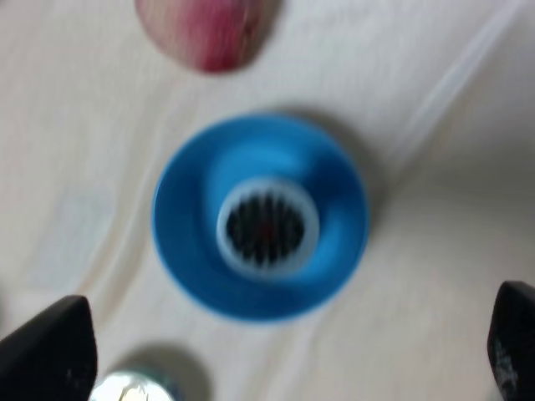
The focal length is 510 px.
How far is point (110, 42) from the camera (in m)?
0.313
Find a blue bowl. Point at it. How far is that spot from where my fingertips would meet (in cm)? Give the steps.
Where the fingertips would meet: pixel (286, 327), depth ≈ 12.4 cm
Blue bowl: pixel (240, 149), depth ≈ 30.0 cm
Forward = object depth − fingertip depth = 30.0 − 12.4 = 17.6 cm
Right of the fingertips ≈ -2.2 cm
Down from the fingertips ≈ -6.2 cm
Total distance = √(forward² + right² + down²) = √(17.6² + (-2.2)² + (-6.2)²) = 18.8 cm
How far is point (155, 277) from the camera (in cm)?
30.9
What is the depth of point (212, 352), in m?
0.308
